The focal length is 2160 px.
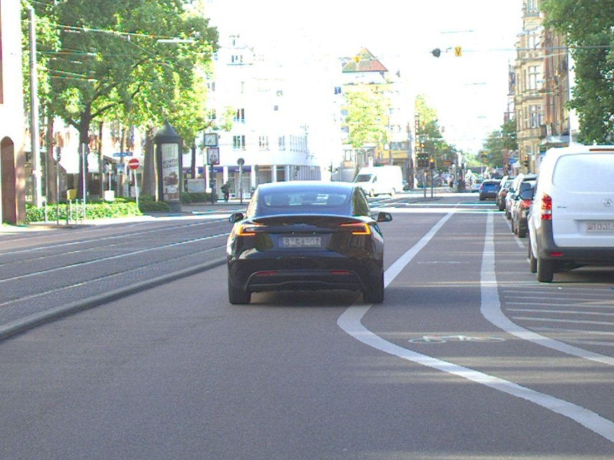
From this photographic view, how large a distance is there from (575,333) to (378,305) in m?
5.69

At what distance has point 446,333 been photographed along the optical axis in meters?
21.3

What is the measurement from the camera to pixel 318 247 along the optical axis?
24423mm

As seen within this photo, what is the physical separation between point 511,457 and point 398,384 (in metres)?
4.13

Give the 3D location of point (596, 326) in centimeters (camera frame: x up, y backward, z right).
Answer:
(-99, -2220, 299)

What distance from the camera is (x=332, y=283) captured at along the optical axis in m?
24.3

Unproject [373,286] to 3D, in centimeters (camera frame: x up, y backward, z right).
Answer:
(-64, -2444, 76)

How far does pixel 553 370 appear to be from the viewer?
1758 cm

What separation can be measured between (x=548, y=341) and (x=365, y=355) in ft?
7.35

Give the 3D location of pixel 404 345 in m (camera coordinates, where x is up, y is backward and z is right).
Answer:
(-1.06, -19.97, 0.90)

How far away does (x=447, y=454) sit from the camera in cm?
1229

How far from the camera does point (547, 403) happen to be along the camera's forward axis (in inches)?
594

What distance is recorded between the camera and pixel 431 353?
19.3m

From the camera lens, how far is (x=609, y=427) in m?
13.6

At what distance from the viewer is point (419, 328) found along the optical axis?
2211cm
